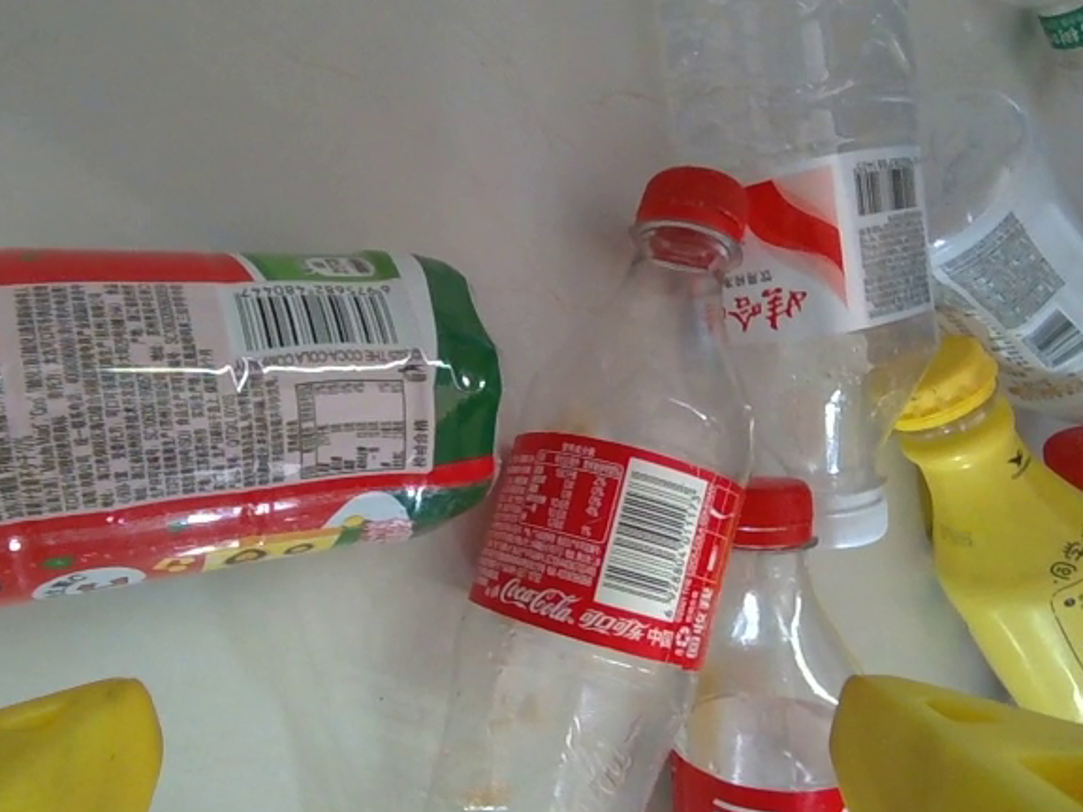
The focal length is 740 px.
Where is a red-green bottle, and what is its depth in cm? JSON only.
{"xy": [164, 414], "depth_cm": 11.3}
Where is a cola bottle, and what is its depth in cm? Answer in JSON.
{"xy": [604, 557], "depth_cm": 16.5}
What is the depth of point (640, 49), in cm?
23.7
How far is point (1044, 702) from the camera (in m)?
0.303
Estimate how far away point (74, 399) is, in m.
0.106
